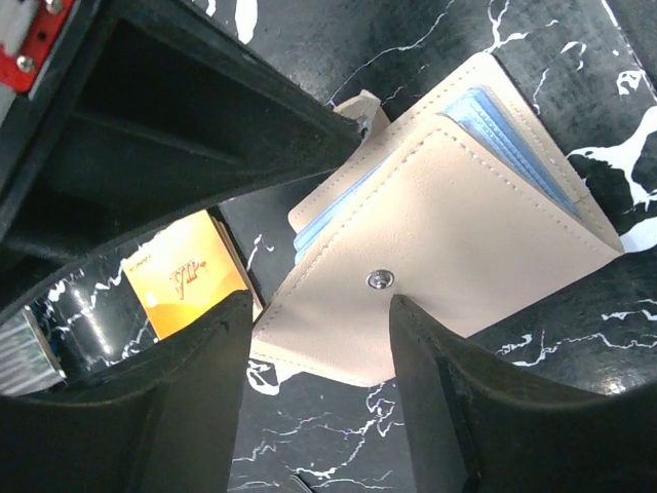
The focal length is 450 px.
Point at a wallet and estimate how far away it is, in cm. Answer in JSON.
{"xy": [456, 220], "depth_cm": 12.2}
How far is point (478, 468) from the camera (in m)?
0.063
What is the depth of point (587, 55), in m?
0.132
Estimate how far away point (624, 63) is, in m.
0.128
